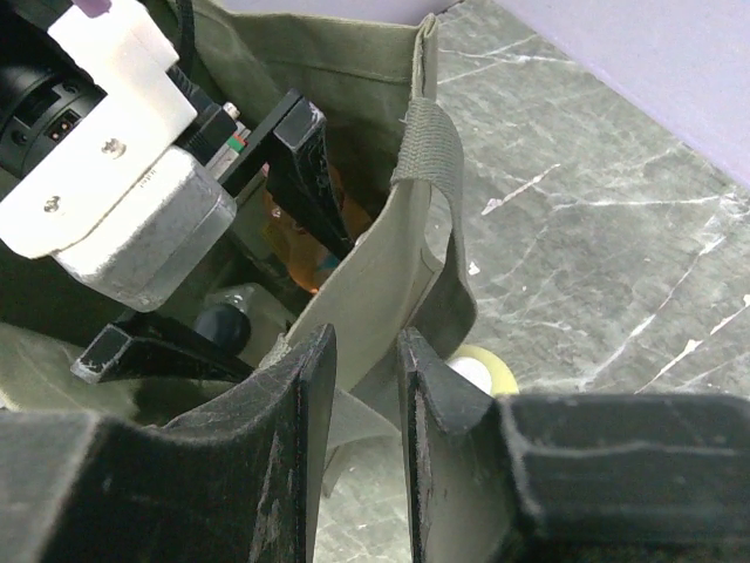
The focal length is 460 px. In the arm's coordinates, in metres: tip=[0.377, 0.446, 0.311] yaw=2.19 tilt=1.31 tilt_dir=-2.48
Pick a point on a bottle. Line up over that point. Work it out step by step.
Bottle: pixel (243, 319)
Spot straight below the gripper: (432, 431)
Offset right in the image ≈ -0.107 m
Offset up in the image ≈ 0.050 m
Image right, in the arm's axes = (cos(yaw), sin(yaw)) = (cos(2.19), sin(2.19)) = (-0.580, 0.814)
Image up, in the arm's axes = (-sin(yaw), cos(yaw)) = (-0.814, -0.580)
Move = offset right × image right + offset up × image up = -0.107 × (-0.580, 0.814) + 0.050 × (-0.814, -0.580) = (0.021, -0.116) m
Target = tip + move = (0.377, 0.446) + (0.021, -0.116) = (0.398, 0.330) m
Distance to move = √(0.021² + (-0.116)²) = 0.118 m
Lined up to begin with (within 0.02 m)? 0.118 ≥ 0.02, so no
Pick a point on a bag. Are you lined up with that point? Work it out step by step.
Bag: pixel (368, 73)
Spot straight below the gripper: (432, 431)
Offset right in the image ≈ -0.010 m
Offset up in the image ≈ 0.150 m
Image right, in the arm's axes = (cos(yaw), sin(yaw)) = (cos(2.19), sin(2.19)) = (-0.580, 0.814)
Image up, in the arm's axes = (-sin(yaw), cos(yaw)) = (-0.814, -0.580)
Move = offset right × image right + offset up × image up = -0.010 × (-0.580, 0.814) + 0.150 × (-0.814, -0.580) = (-0.116, -0.095) m
Target = tip + move = (0.377, 0.446) + (-0.116, -0.095) = (0.261, 0.351) m
Distance to move = √((-0.116)² + (-0.095)²) = 0.150 m
Lined up (within 0.02 m)? 0.150 ≥ 0.02, so no
